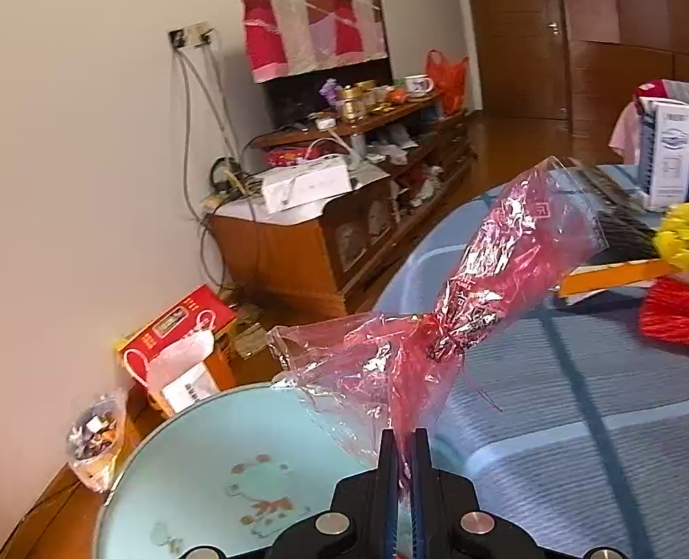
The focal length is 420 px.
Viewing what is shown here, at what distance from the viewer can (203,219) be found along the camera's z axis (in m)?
1.408

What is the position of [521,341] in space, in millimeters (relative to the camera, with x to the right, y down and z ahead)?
(113, 38, 248)

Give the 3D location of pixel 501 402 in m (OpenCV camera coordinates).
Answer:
(0.085, 0.066, 0.210)

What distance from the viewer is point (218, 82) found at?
136.8 cm

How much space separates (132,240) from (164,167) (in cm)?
25.4

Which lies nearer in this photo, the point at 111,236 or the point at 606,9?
the point at 111,236

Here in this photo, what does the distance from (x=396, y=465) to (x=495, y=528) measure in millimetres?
35

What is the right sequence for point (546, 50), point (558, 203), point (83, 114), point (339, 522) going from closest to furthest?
point (339, 522)
point (558, 203)
point (83, 114)
point (546, 50)

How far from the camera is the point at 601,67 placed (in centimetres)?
252.7

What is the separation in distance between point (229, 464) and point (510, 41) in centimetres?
411.3

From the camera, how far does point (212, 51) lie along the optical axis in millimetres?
1311

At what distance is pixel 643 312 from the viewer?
9.01 inches

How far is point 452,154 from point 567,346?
1.964m

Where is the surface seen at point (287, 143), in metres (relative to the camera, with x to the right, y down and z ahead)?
(-0.220, -0.506, 1.492)

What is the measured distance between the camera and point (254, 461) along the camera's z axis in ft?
1.035

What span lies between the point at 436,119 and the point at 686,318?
1882 mm

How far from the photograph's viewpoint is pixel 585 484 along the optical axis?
0.499 feet

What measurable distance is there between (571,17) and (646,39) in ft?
1.980

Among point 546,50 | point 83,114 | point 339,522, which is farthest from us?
point 546,50

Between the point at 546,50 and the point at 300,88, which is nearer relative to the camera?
the point at 300,88

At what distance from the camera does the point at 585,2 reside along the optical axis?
2.289 metres

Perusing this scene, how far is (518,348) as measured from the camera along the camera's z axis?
24.3 cm

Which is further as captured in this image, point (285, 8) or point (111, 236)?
point (285, 8)
